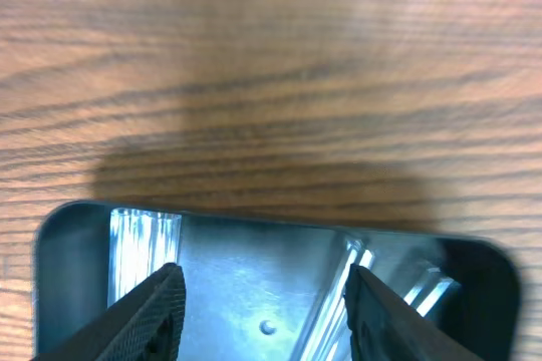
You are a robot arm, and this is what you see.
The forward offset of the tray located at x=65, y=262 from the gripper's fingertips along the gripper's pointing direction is 2.8cm.
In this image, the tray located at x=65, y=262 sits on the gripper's left.
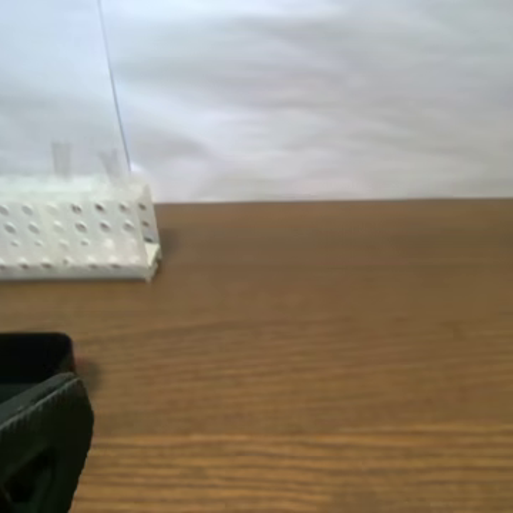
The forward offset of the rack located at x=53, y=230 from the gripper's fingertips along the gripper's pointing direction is 29.5cm.
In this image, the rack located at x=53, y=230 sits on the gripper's left.
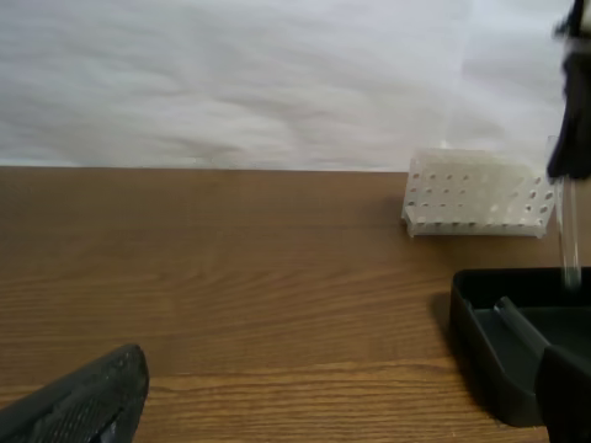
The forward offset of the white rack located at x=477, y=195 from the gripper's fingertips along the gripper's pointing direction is 38.2cm.
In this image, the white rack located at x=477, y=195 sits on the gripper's right.
